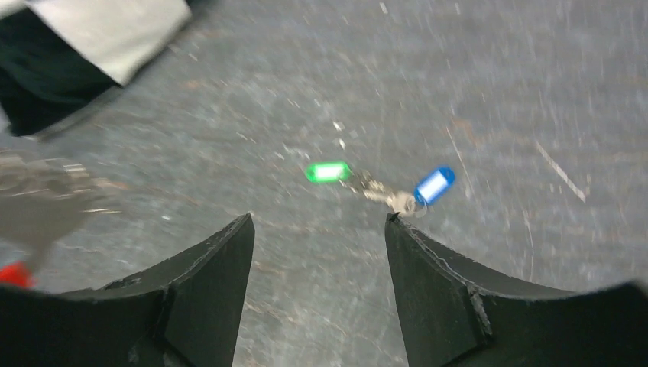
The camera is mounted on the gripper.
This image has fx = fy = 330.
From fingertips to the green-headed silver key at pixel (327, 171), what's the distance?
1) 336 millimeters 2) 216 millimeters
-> 2
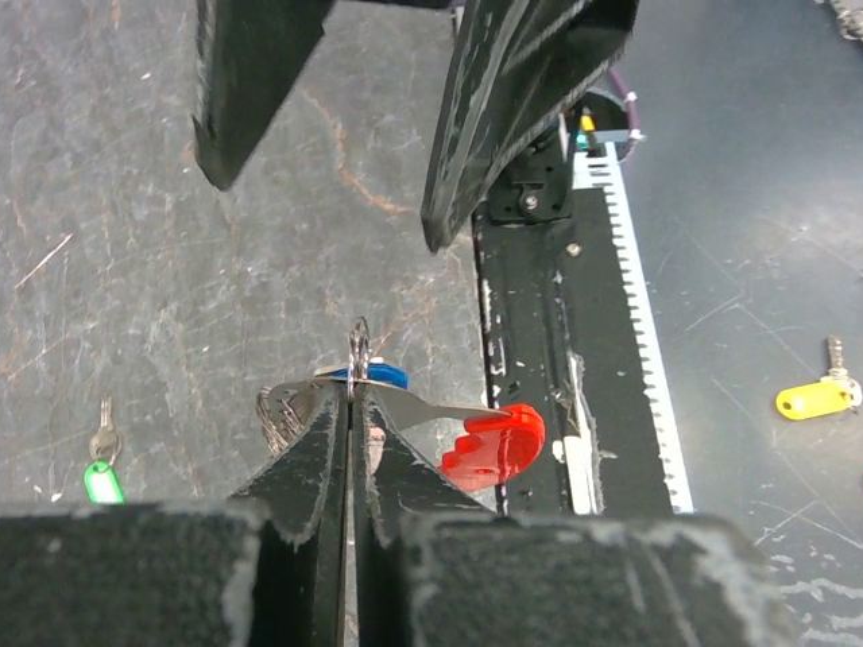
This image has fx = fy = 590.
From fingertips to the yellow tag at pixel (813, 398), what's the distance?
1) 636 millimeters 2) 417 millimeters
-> 2
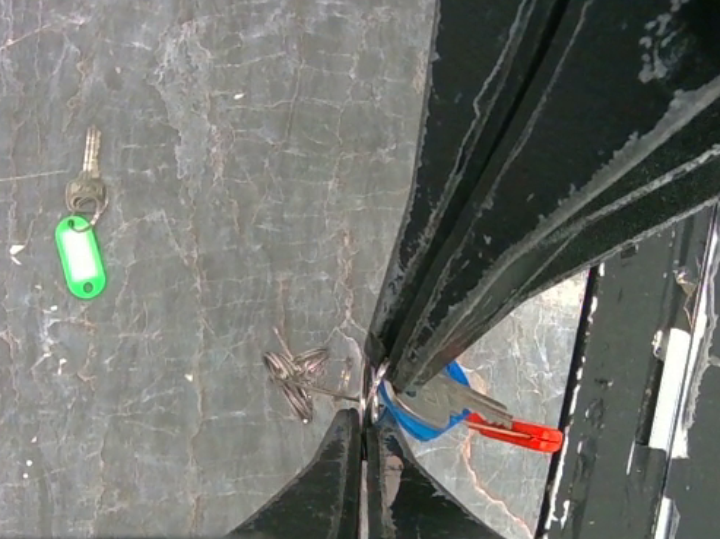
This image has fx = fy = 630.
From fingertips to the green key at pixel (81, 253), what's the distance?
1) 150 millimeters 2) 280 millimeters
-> 2
